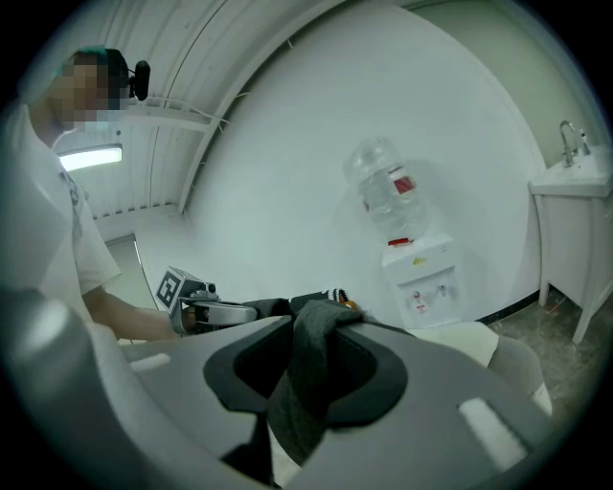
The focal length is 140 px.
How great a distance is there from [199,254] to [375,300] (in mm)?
3063

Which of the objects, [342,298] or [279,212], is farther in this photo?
[279,212]

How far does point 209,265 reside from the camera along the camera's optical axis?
7.683 ft

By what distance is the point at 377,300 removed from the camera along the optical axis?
909 mm

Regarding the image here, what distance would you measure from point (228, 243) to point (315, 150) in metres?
1.52

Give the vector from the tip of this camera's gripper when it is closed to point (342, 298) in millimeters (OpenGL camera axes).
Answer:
(284, -344, -942)

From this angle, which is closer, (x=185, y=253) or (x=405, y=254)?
(x=405, y=254)

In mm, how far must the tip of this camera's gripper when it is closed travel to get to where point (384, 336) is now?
64

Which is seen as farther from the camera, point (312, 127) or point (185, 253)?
point (185, 253)

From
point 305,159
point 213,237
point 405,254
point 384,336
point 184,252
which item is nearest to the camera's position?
point 384,336

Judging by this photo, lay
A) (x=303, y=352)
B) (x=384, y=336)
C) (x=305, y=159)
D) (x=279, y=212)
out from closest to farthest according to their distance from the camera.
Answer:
(x=384, y=336) < (x=303, y=352) < (x=305, y=159) < (x=279, y=212)

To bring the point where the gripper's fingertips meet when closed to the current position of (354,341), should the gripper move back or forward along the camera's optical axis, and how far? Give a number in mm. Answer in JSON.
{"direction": "back", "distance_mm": 36}

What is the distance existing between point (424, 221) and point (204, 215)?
8.584ft

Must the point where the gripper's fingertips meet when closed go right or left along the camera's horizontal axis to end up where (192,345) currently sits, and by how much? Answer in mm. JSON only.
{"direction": "left", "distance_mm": 49}

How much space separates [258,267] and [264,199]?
0.73 meters

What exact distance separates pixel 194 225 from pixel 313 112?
2721mm

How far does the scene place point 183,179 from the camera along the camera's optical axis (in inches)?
73.02

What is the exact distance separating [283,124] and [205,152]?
56.54 inches

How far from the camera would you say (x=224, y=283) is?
215.7 cm

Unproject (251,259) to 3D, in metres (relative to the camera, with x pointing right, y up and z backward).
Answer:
(-0.610, -0.156, -1.561)

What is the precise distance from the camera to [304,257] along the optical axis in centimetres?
116.0

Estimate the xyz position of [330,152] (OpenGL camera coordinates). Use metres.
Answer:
(0.159, 0.596, -0.826)

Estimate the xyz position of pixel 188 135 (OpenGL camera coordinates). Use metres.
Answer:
(-1.453, 1.367, -1.227)

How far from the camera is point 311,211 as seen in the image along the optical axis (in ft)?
3.33

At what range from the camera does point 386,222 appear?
0.56m

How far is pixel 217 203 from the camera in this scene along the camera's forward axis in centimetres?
170.1

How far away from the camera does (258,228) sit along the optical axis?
137.3 cm
